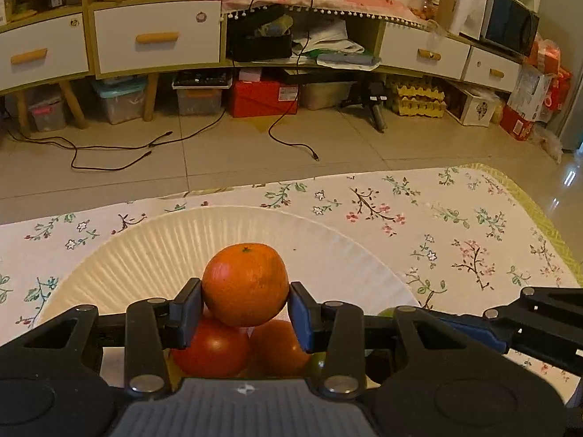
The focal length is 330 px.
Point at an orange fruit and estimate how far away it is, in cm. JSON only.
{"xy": [246, 281], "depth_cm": 13.4}
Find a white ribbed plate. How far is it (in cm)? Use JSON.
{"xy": [152, 257], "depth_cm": 18.6}
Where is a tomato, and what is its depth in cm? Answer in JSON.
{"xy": [219, 351], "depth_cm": 14.5}
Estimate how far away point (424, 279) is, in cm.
22.2
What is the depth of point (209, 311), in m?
0.145
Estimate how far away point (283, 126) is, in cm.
105.2
